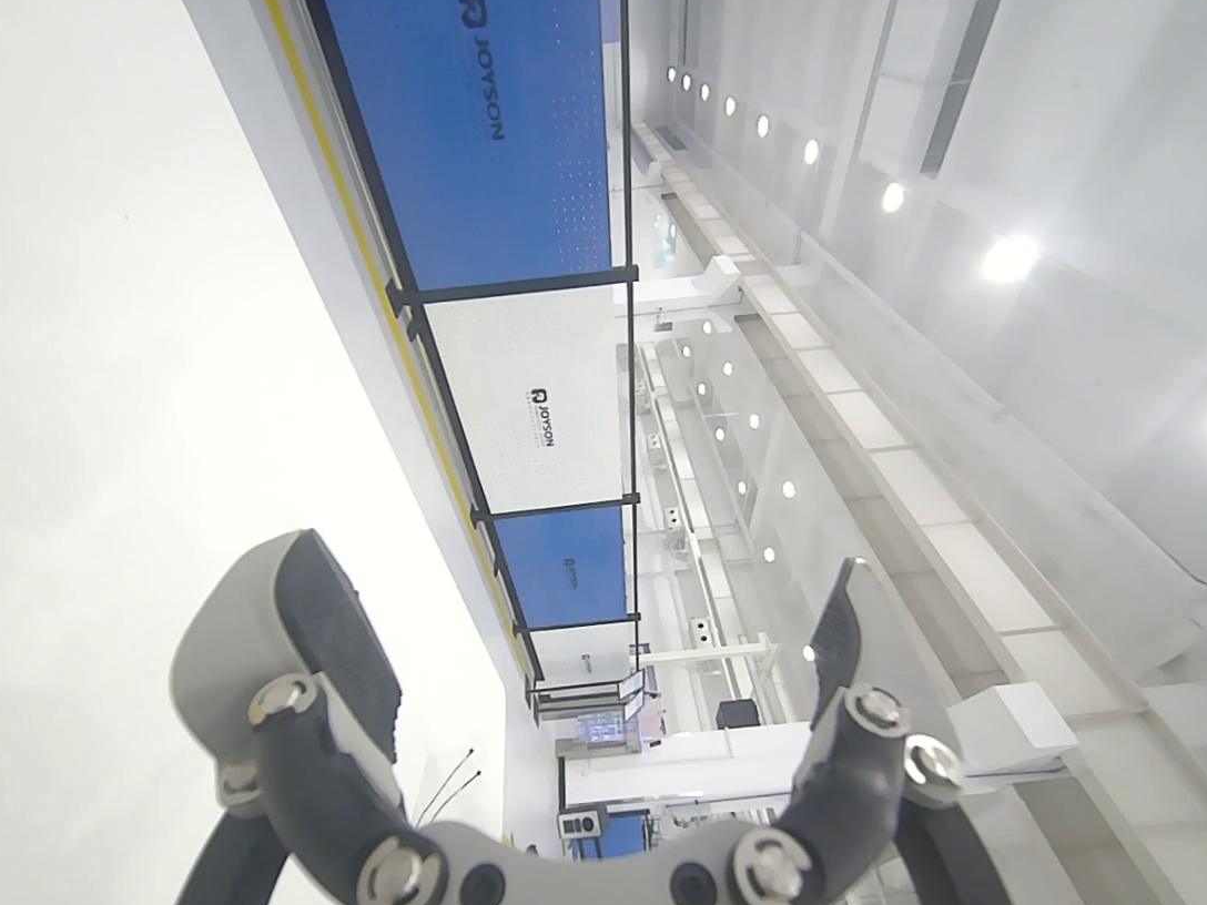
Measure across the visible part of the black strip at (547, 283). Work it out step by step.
Real span ≈ 89.1 cm
Edges: (402, 300), (639, 273)
Span in the image = √((639 - 402)² + (300 - 273)²) = 239 px
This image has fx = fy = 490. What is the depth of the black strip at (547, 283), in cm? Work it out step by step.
Depth = focal length · real span / span in the image = 490 · 89.1 / 239 = 182.7 cm
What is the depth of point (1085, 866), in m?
2.904
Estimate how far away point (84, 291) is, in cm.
20.6
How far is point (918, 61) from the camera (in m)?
3.593
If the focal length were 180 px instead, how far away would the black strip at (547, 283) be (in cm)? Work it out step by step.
Depth = focal length · real span / span in the image = 180 · 89.1 / 239 = 67.1 cm
